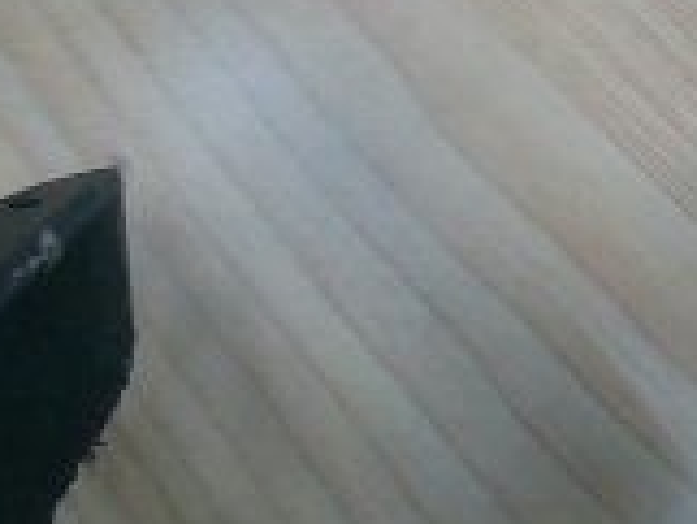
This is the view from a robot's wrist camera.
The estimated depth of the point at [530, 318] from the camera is 122 mm.
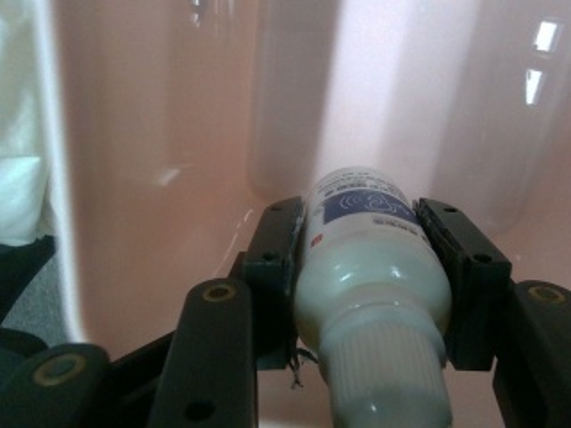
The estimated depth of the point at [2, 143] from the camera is 217 mm.
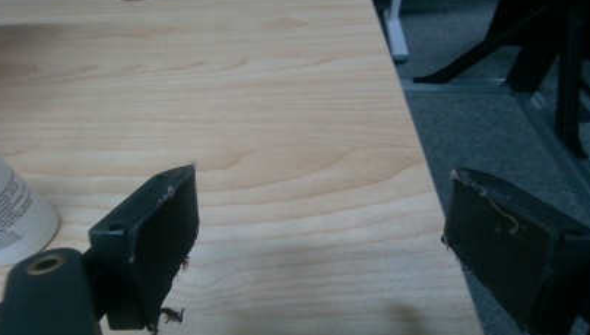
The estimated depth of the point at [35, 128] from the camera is 195 mm.
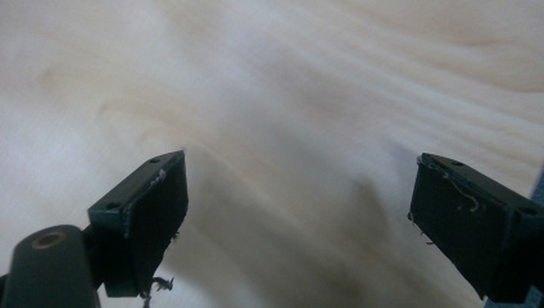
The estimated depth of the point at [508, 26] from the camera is 132 mm.
